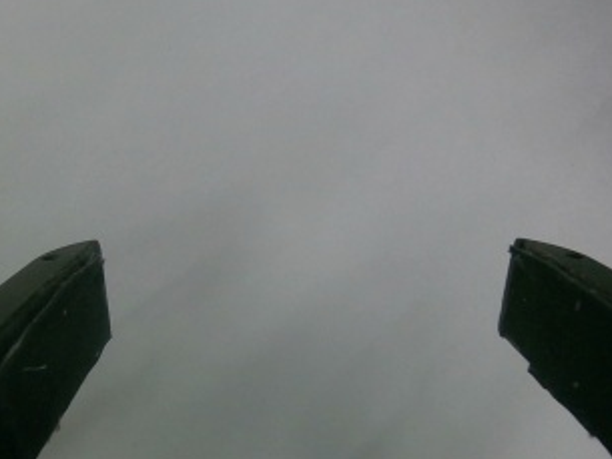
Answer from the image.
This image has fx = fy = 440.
[INFO] the point at [548, 449] distance to camera: 180 mm
[INFO] farther object (the point at [590, 439] | the point at [580, 233]): The point at [580, 233]
[INFO] deeper of the point at [360, 37] and the point at [79, 415]: The point at [360, 37]
[INFO] distance from camera to the point at [424, 271]: 180 mm
[INFO] the point at [384, 65] distance from lens: 201 mm
